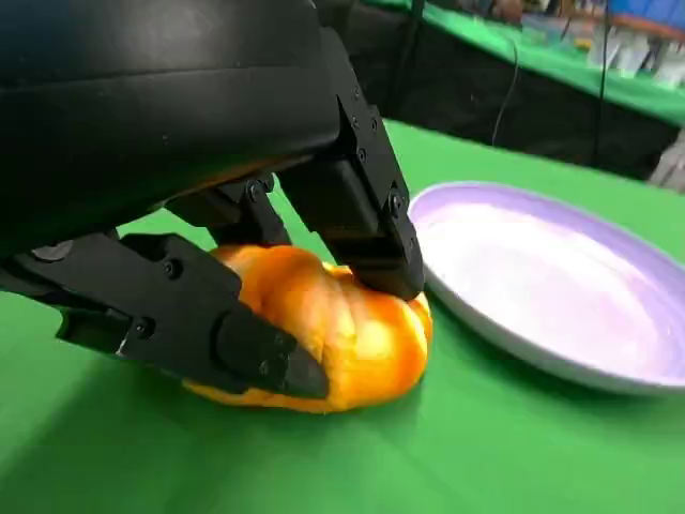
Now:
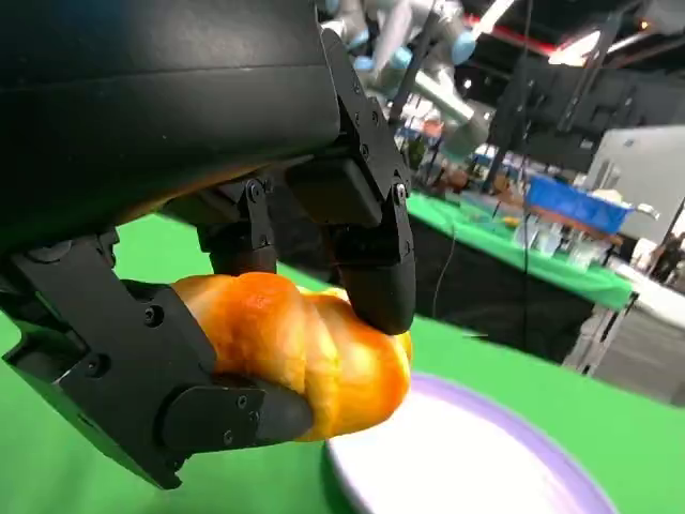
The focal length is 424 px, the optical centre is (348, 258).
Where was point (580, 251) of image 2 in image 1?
[670, 65]
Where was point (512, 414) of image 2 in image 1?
[597, 218]
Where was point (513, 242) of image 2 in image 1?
[587, 63]
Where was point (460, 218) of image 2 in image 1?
[524, 41]
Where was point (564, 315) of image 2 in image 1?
[642, 146]
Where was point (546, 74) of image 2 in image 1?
out of view
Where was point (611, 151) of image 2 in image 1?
out of view
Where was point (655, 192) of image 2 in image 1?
out of view
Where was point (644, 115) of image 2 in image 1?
out of view
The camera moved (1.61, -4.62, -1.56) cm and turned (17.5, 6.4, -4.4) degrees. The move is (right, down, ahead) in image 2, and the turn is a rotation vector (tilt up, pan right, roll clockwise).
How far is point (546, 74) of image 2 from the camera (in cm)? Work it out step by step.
Same point in image 1: out of view, so can't triangulate
Estimated depth ~ 225.6 cm
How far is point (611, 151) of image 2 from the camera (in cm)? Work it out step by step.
Same point in image 1: out of view, so can't triangulate
Estimated depth ~ 152.9 cm
